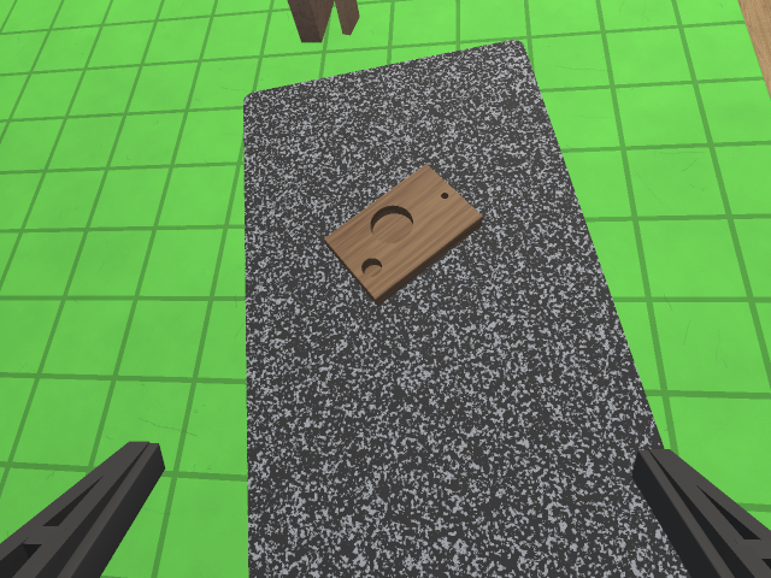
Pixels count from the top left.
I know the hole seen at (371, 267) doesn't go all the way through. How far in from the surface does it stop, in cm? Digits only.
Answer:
1.0
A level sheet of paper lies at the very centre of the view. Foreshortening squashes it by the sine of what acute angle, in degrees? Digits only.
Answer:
66
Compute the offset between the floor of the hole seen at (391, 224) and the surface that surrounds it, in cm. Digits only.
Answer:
1.0
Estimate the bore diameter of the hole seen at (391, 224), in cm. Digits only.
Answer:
2.9
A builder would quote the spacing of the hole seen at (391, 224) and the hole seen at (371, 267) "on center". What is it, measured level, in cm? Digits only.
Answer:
3.3
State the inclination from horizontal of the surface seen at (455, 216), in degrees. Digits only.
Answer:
0
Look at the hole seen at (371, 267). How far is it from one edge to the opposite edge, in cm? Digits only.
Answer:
1.3
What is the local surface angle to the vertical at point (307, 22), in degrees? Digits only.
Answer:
0
